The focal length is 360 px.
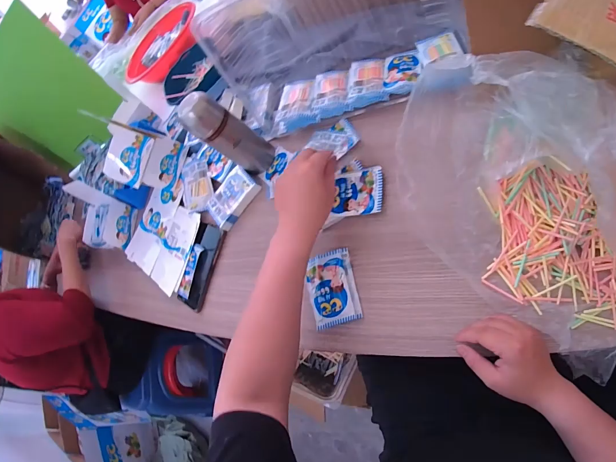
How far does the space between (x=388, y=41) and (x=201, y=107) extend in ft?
1.099

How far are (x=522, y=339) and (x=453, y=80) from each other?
1.040 feet

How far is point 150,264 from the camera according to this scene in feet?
2.391

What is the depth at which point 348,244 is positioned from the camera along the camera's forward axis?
52.4 centimetres

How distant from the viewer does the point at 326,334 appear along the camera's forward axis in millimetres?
510

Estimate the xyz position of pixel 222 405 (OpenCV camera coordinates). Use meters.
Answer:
(-0.106, 0.194, 0.361)

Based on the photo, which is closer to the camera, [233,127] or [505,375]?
[505,375]

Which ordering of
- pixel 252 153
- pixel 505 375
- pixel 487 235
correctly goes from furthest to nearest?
1. pixel 252 153
2. pixel 487 235
3. pixel 505 375

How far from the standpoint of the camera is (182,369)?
1.417 meters

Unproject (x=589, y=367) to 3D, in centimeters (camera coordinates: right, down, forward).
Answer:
(33.2, 17.7, 30.8)

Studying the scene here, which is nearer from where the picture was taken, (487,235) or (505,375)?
(505,375)

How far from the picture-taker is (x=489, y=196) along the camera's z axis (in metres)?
0.400

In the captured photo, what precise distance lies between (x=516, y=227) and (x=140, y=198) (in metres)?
0.823

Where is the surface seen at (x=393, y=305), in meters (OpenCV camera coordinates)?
(0.112, 0.100, 0.458)

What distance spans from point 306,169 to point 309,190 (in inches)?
1.15

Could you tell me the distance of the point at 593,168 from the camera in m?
0.233

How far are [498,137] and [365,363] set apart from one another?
40.5 cm

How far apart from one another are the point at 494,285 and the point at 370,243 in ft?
0.602

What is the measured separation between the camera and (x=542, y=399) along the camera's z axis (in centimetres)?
29.6

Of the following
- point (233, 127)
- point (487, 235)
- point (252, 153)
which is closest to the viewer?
point (487, 235)

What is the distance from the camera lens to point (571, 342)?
0.324 metres

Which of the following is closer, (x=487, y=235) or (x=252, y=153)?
(x=487, y=235)

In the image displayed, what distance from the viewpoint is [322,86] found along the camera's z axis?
0.584 metres
